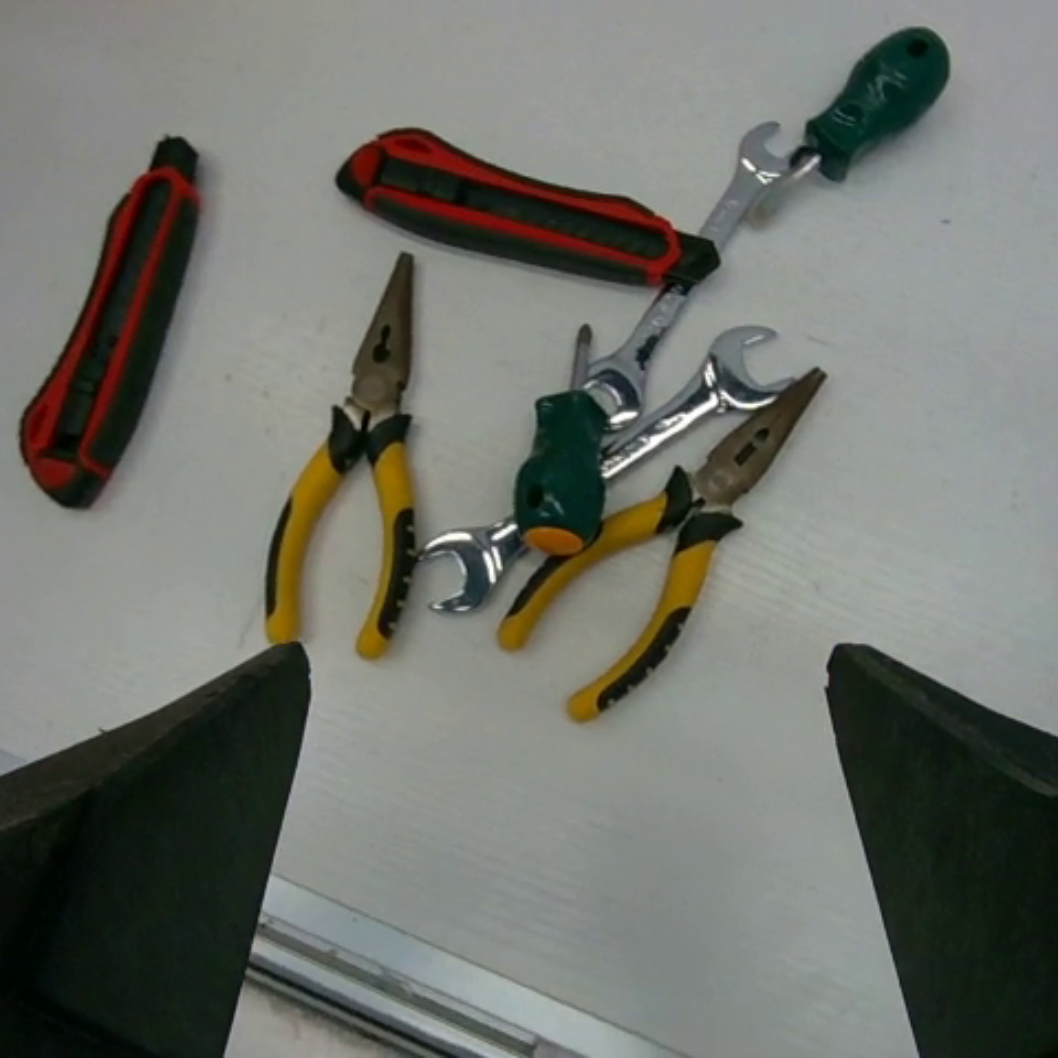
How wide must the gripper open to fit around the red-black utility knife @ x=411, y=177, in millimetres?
My estimate is 32 mm.
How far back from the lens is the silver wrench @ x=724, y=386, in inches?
About 13.3 in.
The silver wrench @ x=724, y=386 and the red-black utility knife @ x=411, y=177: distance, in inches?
Roughly 5.9 in.
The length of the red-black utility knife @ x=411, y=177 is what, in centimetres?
Looks like 15.1 cm.
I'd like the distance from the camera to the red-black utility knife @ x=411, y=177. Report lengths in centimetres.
Its depth is about 34.4 cm.
